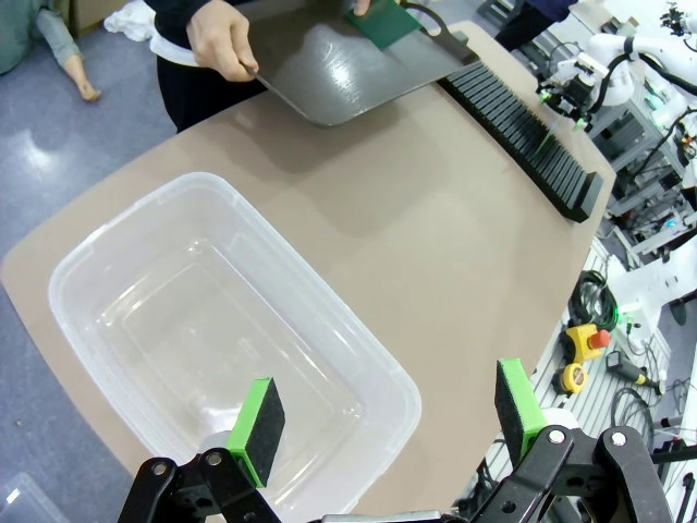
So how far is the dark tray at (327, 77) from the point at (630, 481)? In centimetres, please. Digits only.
55.1
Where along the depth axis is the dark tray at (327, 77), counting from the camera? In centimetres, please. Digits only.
50.8
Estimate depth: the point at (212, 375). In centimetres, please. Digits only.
39.5
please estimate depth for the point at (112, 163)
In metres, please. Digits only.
1.387
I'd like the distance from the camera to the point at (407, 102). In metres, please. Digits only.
0.673
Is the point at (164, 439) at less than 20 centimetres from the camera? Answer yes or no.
no
